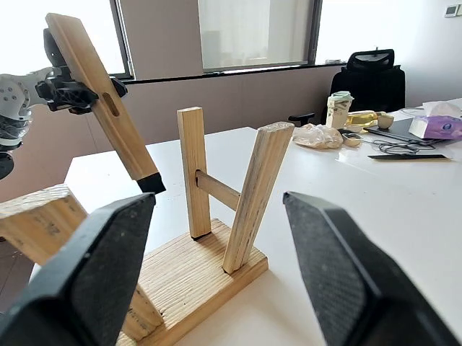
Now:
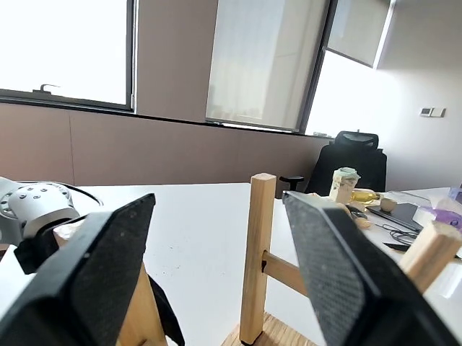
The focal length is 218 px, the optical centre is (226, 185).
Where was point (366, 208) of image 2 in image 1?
[363, 129]
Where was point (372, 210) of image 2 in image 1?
[368, 130]
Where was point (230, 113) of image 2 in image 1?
[229, 58]
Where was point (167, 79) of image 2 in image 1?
[157, 37]
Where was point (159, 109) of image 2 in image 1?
[157, 70]
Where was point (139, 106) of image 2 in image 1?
[138, 71]
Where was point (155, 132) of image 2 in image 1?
[159, 95]
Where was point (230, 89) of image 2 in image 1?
[224, 31]
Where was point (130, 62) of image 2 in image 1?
[120, 28]
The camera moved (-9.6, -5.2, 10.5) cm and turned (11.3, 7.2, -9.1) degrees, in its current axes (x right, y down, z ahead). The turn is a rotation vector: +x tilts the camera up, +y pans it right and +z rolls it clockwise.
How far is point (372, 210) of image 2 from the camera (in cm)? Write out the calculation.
In image 1: (368, 130)
Lens distortion: small
Without the rotation = (368, 130) rotated by (-11.3, -7.2, 9.1) degrees = (333, 195)
Parallax in x = 333 - 372 = -39 px
Pixels from centre = 333 - 226 = 107 px
Depth = (focal length · move right - pixels from centre · move ahead) / parallax = (218 · (-9.6) - 107 · 10.5) / (-39) = (-2092.8 - 1123.5) / (-39) = -3216.3 / (-39) = 82.5 cm
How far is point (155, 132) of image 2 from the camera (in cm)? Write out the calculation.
In image 1: (159, 95)
Lens distortion: small
Without the rotation = (159, 95) rotated by (-11.3, -7.2, 9.1) degrees = (145, 128)
Parallax in x = 145 - 155 = -10 px
Pixels from centre = 145 - 226 = -81 px
Depth = (focal length · move right - pixels from centre · move ahead) / parallax = (218 · (-9.6) - (-81) · 10.5) / (-10) = (-2092.8 - (-850.5)) / (-10) = -1242.3 / (-10) = 124.2 cm
